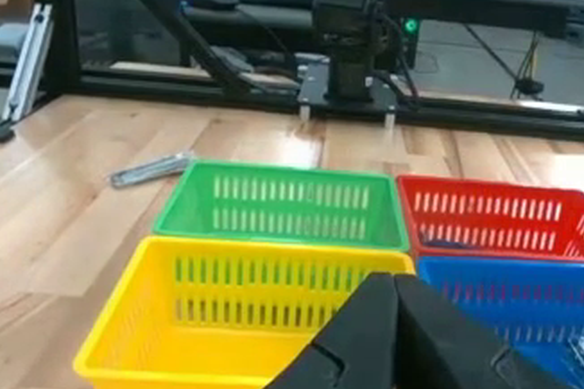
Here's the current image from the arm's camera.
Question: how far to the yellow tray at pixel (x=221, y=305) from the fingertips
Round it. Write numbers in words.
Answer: twenty-five centimetres

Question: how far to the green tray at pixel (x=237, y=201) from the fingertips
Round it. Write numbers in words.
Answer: thirty-four centimetres

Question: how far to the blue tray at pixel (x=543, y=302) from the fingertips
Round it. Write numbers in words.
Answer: twenty-seven centimetres

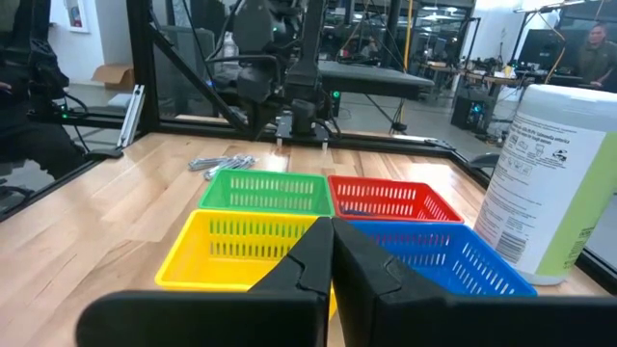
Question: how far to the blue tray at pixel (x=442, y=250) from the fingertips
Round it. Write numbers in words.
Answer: thirty centimetres

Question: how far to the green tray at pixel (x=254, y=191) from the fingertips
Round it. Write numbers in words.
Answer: thirty-five centimetres

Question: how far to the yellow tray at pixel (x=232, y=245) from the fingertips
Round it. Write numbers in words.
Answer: twenty-six centimetres

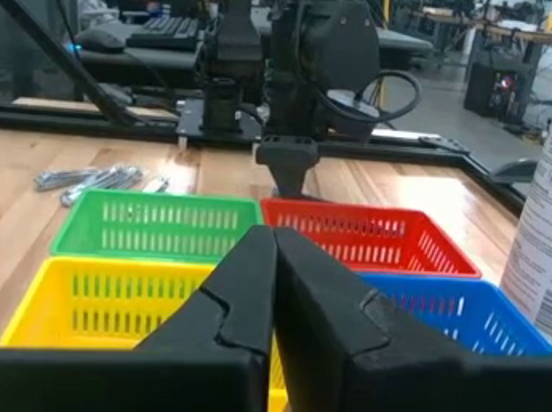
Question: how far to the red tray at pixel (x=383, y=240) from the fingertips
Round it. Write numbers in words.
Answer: thirty-nine centimetres

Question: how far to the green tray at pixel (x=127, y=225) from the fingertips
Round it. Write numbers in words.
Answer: thirty-six centimetres

